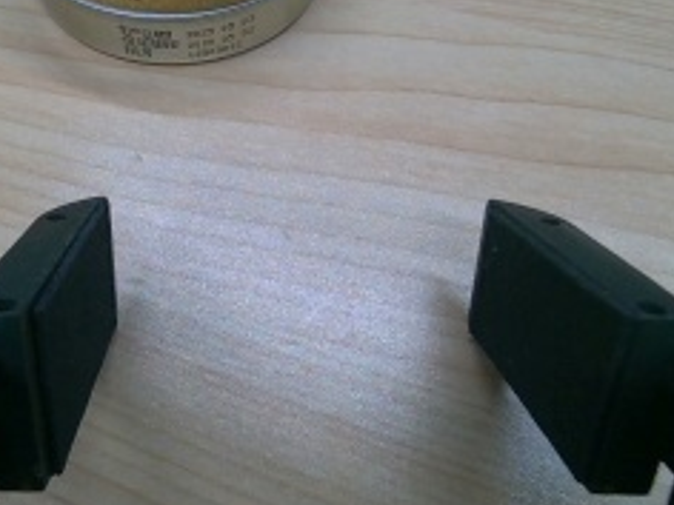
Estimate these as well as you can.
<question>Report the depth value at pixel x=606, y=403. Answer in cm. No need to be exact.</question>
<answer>7 centimeters</answer>
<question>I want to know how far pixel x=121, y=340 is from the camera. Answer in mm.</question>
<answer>102 millimeters</answer>
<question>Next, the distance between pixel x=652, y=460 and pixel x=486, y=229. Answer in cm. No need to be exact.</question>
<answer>4 centimeters</answer>
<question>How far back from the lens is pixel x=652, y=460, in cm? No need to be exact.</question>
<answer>8 centimeters</answer>
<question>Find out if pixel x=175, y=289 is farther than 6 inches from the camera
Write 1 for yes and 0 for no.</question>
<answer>0</answer>
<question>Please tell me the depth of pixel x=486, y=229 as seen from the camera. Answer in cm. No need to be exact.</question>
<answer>10 centimeters</answer>
